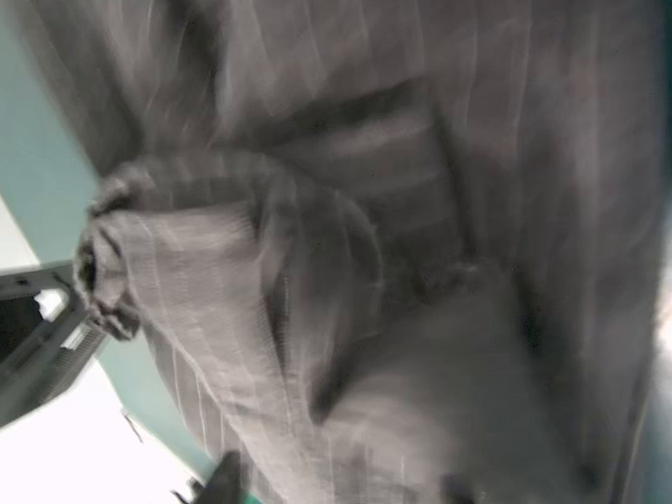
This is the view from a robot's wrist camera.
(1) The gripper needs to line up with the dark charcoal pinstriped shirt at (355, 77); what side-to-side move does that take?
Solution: From here, 1.0 centimetres right.
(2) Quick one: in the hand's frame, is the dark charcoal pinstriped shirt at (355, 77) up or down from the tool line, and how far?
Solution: The gripper should go 7.5 centimetres up.
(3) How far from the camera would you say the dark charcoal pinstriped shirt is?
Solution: Somewhere near 10.0 centimetres.
